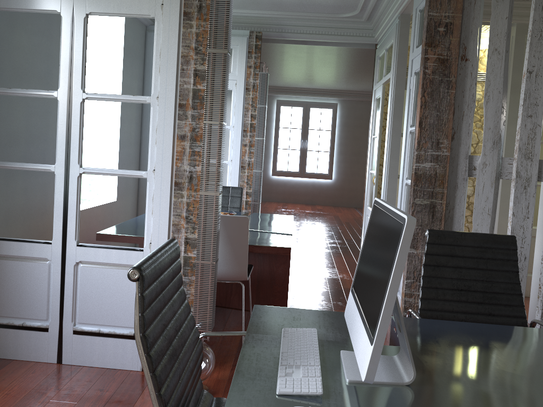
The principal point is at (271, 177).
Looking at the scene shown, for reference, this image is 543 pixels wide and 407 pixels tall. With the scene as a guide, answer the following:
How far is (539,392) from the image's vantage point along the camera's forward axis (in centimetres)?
129

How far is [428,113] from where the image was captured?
2.49 metres

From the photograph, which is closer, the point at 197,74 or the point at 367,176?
the point at 197,74

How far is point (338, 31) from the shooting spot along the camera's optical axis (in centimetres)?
589

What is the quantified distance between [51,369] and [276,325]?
178 centimetres

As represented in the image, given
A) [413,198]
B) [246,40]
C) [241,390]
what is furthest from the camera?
[246,40]

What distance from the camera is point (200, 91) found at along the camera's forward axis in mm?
2641

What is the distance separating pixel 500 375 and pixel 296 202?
10982 mm

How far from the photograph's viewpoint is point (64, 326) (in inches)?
110

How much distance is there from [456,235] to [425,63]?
91cm

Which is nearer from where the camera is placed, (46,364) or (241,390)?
(241,390)

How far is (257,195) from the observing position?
229 inches

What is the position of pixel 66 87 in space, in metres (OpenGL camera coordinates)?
(-1.18, 0.52, -2.71)

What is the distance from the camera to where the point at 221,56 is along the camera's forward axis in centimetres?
260

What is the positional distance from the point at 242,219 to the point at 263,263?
971 millimetres

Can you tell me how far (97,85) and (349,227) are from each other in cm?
680

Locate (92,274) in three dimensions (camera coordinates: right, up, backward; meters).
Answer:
(-1.06, -0.58, -2.77)

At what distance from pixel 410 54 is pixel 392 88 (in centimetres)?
78

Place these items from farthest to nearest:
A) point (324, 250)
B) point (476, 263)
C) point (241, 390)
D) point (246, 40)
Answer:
point (324, 250)
point (246, 40)
point (476, 263)
point (241, 390)

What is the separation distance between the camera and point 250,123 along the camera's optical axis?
227 inches

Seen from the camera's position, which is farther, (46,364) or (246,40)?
(246,40)

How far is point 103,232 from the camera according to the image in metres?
2.76

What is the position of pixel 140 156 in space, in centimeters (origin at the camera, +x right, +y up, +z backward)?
(-76, 12, -272)
